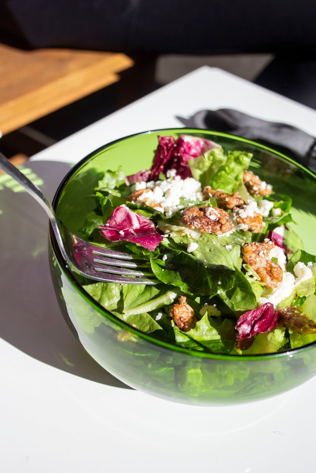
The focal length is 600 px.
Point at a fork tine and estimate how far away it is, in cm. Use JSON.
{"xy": [121, 279], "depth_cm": 39.4}
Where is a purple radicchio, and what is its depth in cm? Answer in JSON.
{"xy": [178, 155], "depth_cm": 48.7}
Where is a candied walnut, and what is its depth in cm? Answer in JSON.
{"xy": [207, 219], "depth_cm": 41.4}
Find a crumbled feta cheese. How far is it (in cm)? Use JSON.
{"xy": [171, 192], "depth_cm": 44.5}
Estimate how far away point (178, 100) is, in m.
0.659
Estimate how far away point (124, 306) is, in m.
0.396
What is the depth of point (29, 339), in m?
0.418
